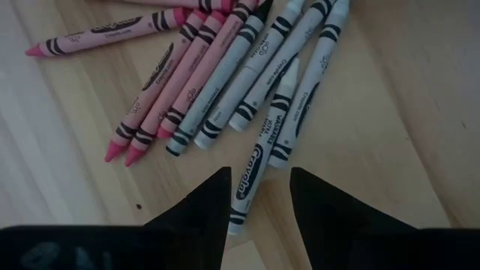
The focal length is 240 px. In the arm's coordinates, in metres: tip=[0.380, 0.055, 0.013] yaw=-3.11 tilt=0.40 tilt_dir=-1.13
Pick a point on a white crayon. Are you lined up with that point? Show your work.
White crayon: at (215, 123)
Going straight down, the gripper lands at: (265, 175)
Offset right in the image ≈ -0.024 m
Offset up in the image ≈ 0.027 m
Image right, in the arm's axes = (cos(yaw), sin(yaw)) = (cos(-3.11), sin(-3.11)) = (-1.000, -0.032)
Image up, in the arm's axes = (-sin(yaw), cos(yaw)) = (0.032, -1.000)
Move = offset right × image right + offset up × image up = -0.024 × (-1.000, -0.032) + 0.027 × (0.032, -1.000) = (0.025, -0.026) m
Goal = tip + move = (0.380, 0.055) + (0.025, -0.026) = (0.405, 0.029) m
Distance to move = √(0.025² + (-0.026)²) = 0.036 m
Lined up (within 0.02 m)? 0.036 ≥ 0.02, so no
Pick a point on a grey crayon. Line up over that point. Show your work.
Grey crayon: at (272, 71)
Going straight down, the gripper lands at: (265, 175)
Offset right in the image ≈ 0.004 m
Offset up in the image ≈ 0.051 m
Image right, in the arm's axes = (cos(yaw), sin(yaw)) = (cos(-3.11), sin(-3.11)) = (-1.000, -0.032)
Image up, in the arm's axes = (-sin(yaw), cos(yaw)) = (0.032, -1.000)
Move = offset right × image right + offset up × image up = 0.004 × (-1.000, -0.032) + 0.051 × (0.032, -1.000) = (-0.002, -0.051) m
Goal = tip + move = (0.380, 0.055) + (-0.002, -0.051) = (0.378, 0.004) m
Distance to move = √((-0.002)² + (-0.051)²) = 0.051 m
Already lined up (within 0.02 m)? 0.051 ≥ 0.02, so no
